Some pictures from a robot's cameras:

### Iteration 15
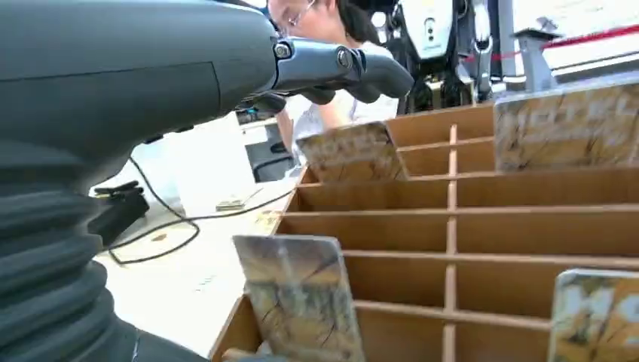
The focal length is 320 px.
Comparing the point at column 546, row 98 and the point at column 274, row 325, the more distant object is the point at column 274, row 325.

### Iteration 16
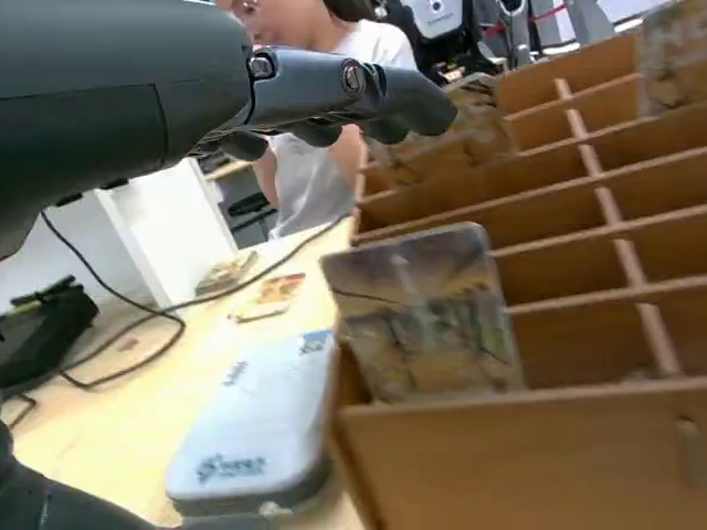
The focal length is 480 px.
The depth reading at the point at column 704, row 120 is 7 in.
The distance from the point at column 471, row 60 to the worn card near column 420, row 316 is 70 in.
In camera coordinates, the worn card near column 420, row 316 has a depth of 6 in.
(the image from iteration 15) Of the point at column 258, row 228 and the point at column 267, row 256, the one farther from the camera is the point at column 258, row 228.
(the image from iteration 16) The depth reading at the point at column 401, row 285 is 6 in.

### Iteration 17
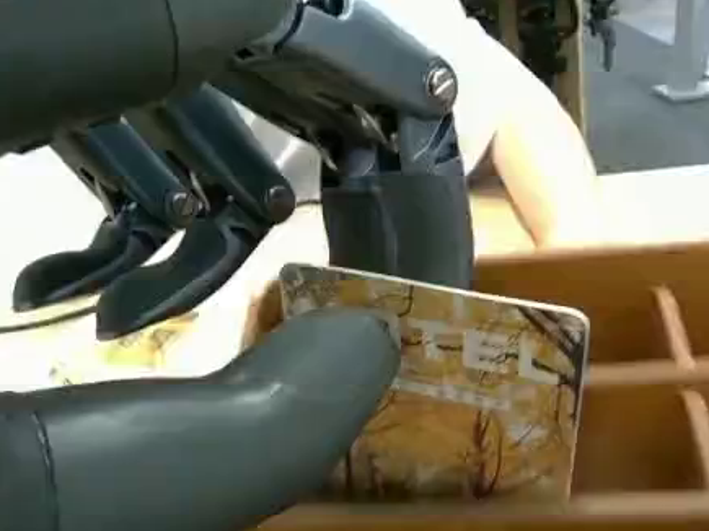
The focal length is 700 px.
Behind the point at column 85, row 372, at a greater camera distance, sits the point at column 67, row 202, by 6 in.
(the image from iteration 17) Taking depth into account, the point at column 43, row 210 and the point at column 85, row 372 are 7 in apart.
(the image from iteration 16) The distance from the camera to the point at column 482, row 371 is 6 in.
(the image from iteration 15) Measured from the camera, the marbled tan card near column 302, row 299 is 5 in away.
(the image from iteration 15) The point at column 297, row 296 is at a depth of 5 in.
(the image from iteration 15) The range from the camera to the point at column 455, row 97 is 68 in.
